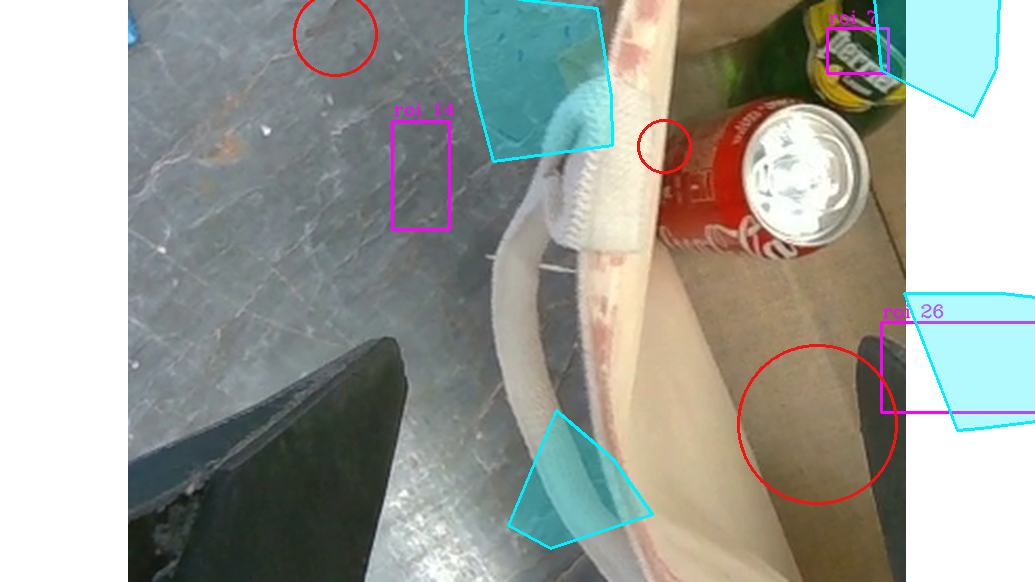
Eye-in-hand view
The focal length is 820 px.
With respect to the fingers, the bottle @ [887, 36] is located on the right.
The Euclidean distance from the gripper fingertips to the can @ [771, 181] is 0.173 m.
